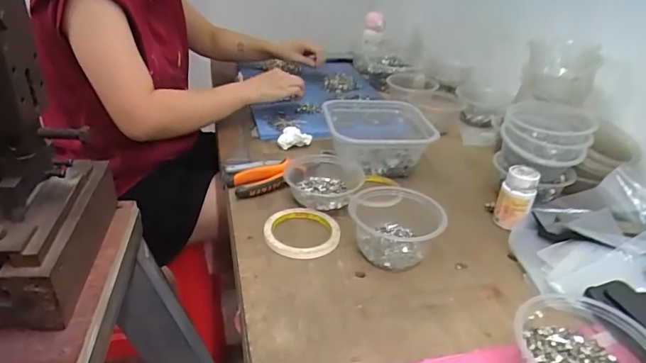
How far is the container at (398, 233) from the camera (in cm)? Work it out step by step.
Opposite edges: (350, 216), (447, 217)
True span ≈ 12.3 cm
Span in pixels = sqrt((447 - 350)^2 + (217 - 216)^2) = 97 px
Focal length ≈ 450 px
Distance from the camera = focal length * true span / span in pixels = 450 * 12.3 / 97 = 57.1 cm
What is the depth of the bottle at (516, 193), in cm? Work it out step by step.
Opposite edges: (525, 165), (504, 229)
True span ≈ 9.3 cm
Span in pixels = sqrt((525 - 504)^2 + (229 - 165)^2) = 67 px
Distance from the camera = focal length * true span / span in pixels = 450 * 9.3 / 67 = 62.5 cm
